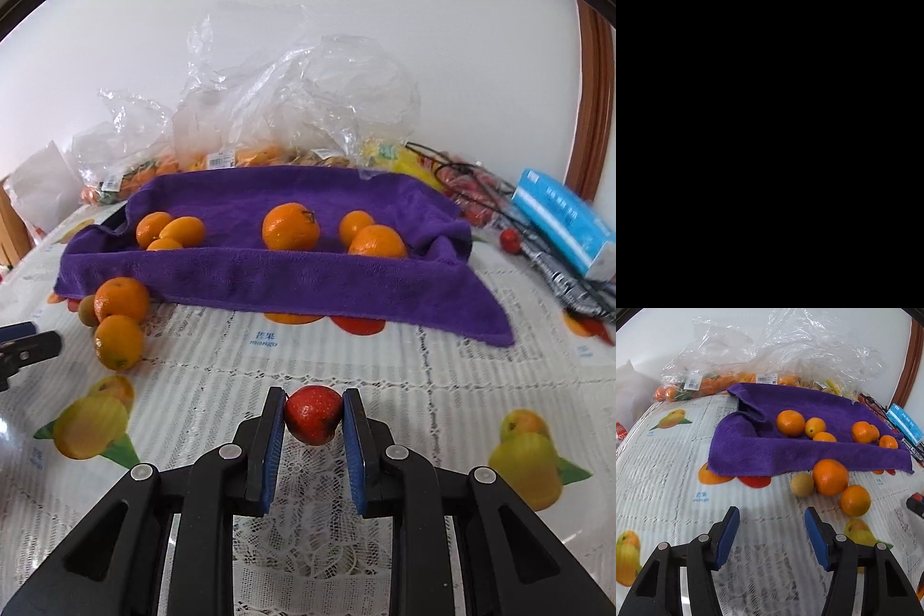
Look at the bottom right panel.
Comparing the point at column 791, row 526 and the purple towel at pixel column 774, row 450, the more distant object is the purple towel at pixel column 774, row 450.
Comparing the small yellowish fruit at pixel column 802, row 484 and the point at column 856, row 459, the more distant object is the point at column 856, row 459.
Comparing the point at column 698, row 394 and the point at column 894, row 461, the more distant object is the point at column 698, row 394.
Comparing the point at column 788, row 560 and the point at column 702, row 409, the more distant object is the point at column 702, row 409.
